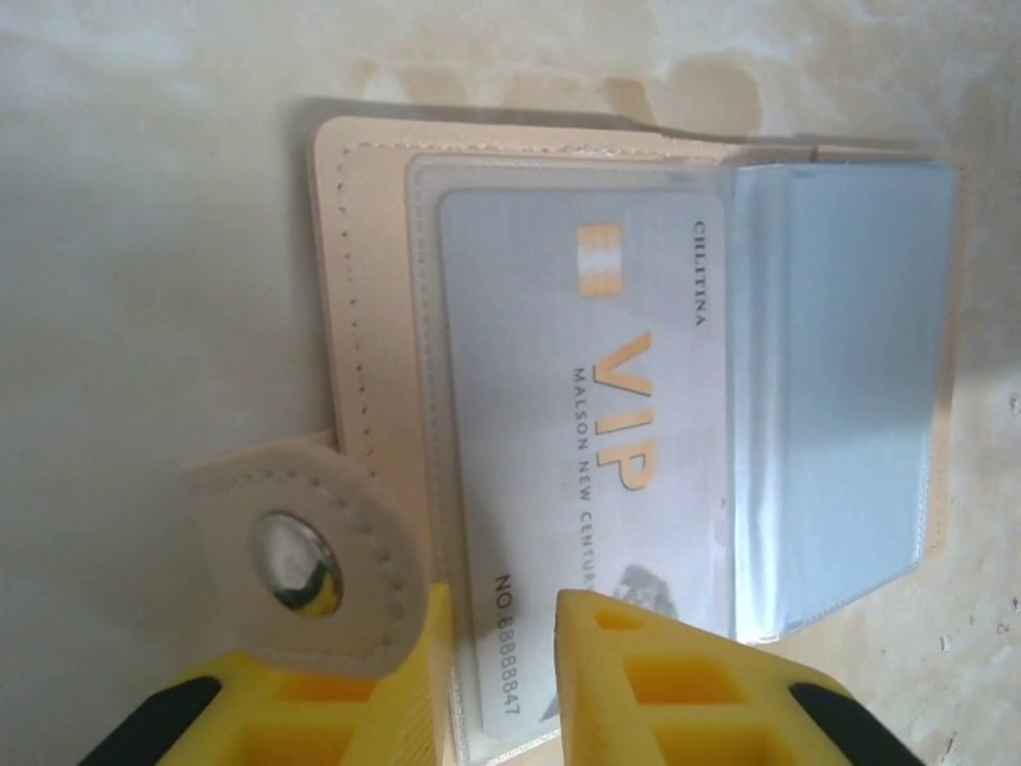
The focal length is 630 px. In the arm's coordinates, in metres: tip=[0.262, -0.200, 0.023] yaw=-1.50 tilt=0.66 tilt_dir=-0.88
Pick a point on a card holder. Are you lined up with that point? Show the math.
Card holder: pixel (359, 304)
Spot straight below the gripper: (496, 611)
Gap right in the image ≈ -0.019 m
Gap up in the image ≈ 0.045 m
Image right, in the arm's axes = (cos(yaw), sin(yaw)) = (cos(-1.50), sin(-1.50)) = (0.071, -0.997)
Image up, in the arm's axes = (-sin(yaw), cos(yaw)) = (0.997, 0.071)
Move = gap right * image right + gap up * image up = -0.019 * (0.071, -0.997) + 0.045 * (0.997, 0.071) = (0.044, 0.022) m
New position = tip + move = (0.262, -0.200) + (0.044, 0.022) = (0.306, -0.178) m
Distance to move = sqrt(0.044^2 + 0.022^2) = 0.049 m
Lined up (within 0.02 m)? 0.049 >= 0.02, so no
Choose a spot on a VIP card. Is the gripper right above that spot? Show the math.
VIP card: pixel (559, 447)
Spot straight below the gripper: (496, 611)
Gap right in the image ≈ 0.011 m
Gap up in the image ≈ 0.024 m
Image right, in the arm's axes = (cos(yaw), sin(yaw)) = (cos(-1.50), sin(-1.50)) = (0.071, -0.997)
Image up, in the arm's axes = (-sin(yaw), cos(yaw)) = (0.997, 0.071)
Move = gap right * image right + gap up * image up = 0.011 * (0.071, -0.997) + 0.024 * (0.997, 0.071) = (0.025, -0.009) m
New position = tip + move = (0.262, -0.200) + (0.025, -0.009) = (0.287, -0.209) m
Distance to move = sqrt(0.025^2 + (-0.009)^2) = 0.027 m
Lined up (within 0.02 m)? 0.027 >= 0.02, so no
